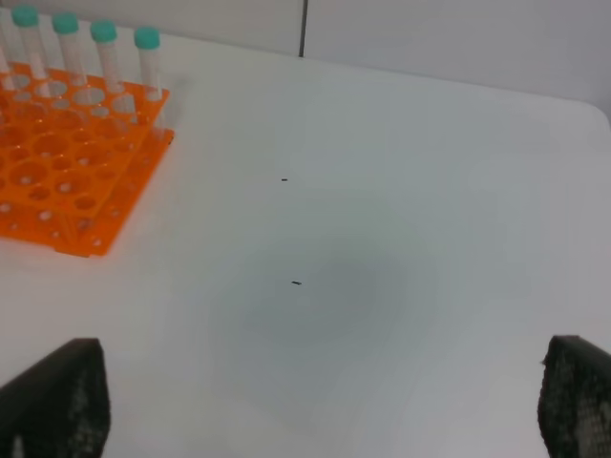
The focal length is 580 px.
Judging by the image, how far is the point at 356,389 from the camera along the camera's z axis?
41.8cm

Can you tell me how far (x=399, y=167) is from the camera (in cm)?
58.4

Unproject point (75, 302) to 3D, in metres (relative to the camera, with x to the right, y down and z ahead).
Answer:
(-0.176, 0.056, 0.447)

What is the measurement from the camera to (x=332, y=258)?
0.497 metres

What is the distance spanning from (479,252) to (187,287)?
255 millimetres

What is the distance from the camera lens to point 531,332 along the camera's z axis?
465mm

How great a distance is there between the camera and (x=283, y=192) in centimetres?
54.6

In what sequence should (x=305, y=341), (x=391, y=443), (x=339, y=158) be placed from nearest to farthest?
(x=391, y=443)
(x=305, y=341)
(x=339, y=158)

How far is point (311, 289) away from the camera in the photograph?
473 millimetres

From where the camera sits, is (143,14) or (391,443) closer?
(391,443)

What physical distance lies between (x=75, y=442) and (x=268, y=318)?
1.153 ft

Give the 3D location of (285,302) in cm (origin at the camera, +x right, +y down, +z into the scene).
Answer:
(-1.7, 5.8, 46.3)

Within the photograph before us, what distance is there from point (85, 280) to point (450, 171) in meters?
0.356

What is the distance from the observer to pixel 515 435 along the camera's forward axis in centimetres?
40.6

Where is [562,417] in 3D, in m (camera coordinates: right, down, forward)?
(0.048, 0.035, 0.111)

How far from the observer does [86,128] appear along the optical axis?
50.2 centimetres

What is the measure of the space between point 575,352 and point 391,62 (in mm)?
628

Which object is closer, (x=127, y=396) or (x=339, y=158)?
(x=127, y=396)

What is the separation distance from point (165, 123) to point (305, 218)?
0.616ft

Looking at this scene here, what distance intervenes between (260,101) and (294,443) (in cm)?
37.9

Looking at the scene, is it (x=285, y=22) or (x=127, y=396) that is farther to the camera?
(x=285, y=22)

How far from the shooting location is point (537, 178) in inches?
23.22

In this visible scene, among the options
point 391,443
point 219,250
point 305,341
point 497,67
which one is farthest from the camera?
point 497,67
